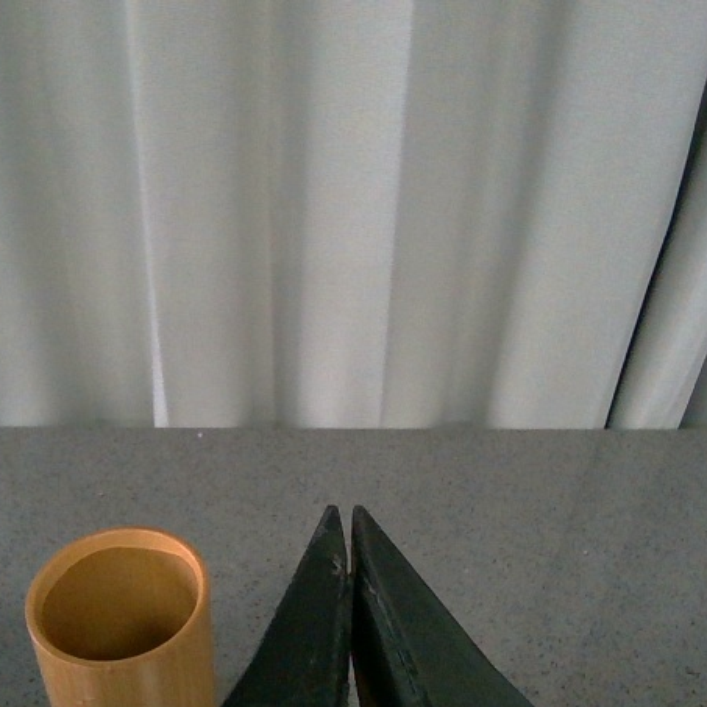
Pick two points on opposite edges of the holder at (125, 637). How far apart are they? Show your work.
Physical span ≈ 7.4 cm
Edge pixels: (33, 645), (211, 634)
Apparent span = sqrt((211 - 33)^2 + (645 - 634)^2) = 178 px
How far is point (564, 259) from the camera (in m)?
0.53
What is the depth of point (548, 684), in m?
0.38
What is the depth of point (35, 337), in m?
0.57
